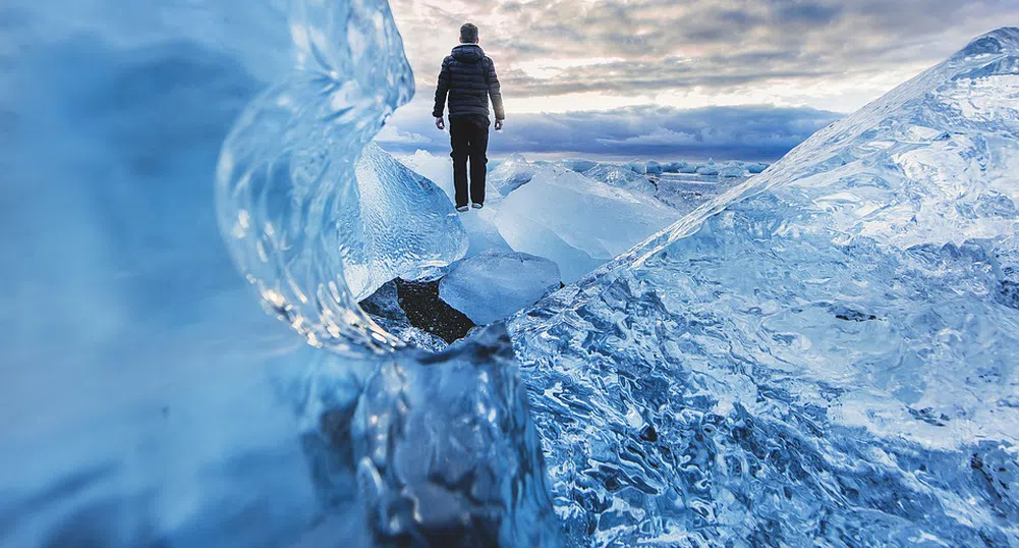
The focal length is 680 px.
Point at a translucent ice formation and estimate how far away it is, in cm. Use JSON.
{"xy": [497, 284], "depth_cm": 410.4}
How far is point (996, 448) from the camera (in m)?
2.049
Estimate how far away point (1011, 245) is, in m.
2.361
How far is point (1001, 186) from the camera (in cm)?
238.4
